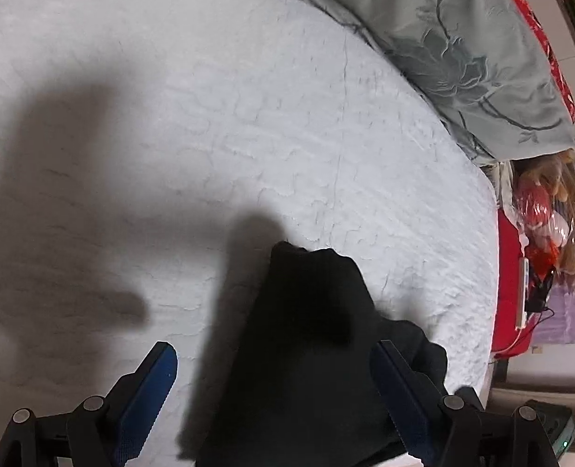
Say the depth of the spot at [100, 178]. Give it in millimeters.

147

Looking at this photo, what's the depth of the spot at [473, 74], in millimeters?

307

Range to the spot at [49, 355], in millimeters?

107

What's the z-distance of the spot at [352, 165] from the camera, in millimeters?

278

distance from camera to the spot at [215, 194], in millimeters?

190

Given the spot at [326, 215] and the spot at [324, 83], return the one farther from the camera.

spot at [324, 83]

